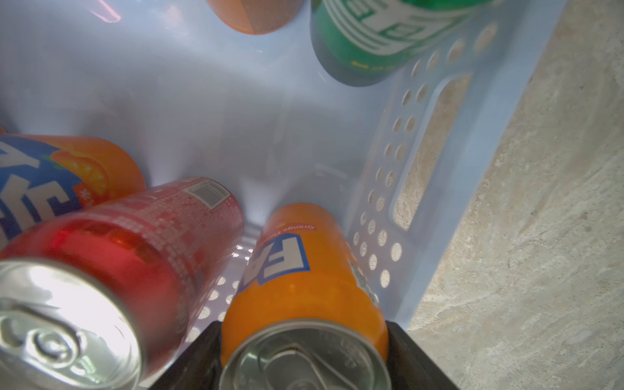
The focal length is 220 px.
Q1. In this wrist-cam shot, should you move up or down to point straight at the orange can at x=304, y=270? Answer in a sentence.
A1. To be aimed dead at the orange can at x=304, y=270, I should move in my camera view up.

Q2. How far does the orange can at x=304, y=270 lie from the point of view of this shot? Use inches. Answer in a sentence.
A2. The z-distance from the camera to the orange can at x=304, y=270 is 3.3 inches.

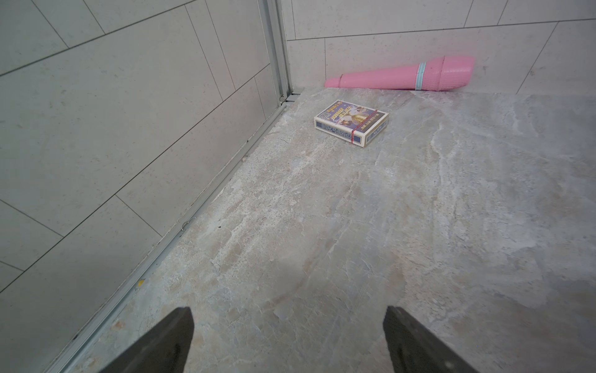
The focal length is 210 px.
Q3. In this wrist-cam shot, should you move up or down to point straight at the pink stick at x=403, y=75? Answer in a sentence.
A3. To be aimed dead at the pink stick at x=403, y=75, I should move in my camera view up.

Q4. How far does the little card box at x=352, y=122 lie from the point of view of this shot? Use inches. Answer in a sentence.
A4. The z-distance from the camera to the little card box at x=352, y=122 is 11.3 inches.

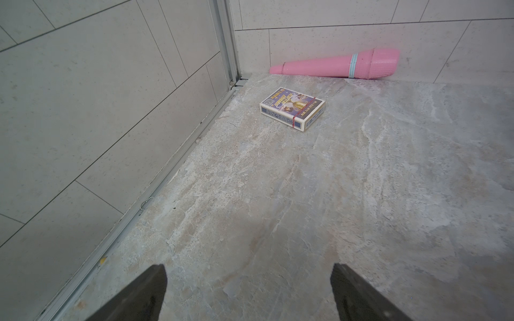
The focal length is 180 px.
Q5. In this wrist-cam shot, should you move up or down to point straight at the card box at x=293, y=111? Answer in a sentence.
A5. To be aimed dead at the card box at x=293, y=111, I should move in my camera view up.

Q6. How far does the card box at x=293, y=111 lie from the point of view of this shot? Use inches. Answer in a sentence.
A6. The z-distance from the camera to the card box at x=293, y=111 is 10.7 inches.

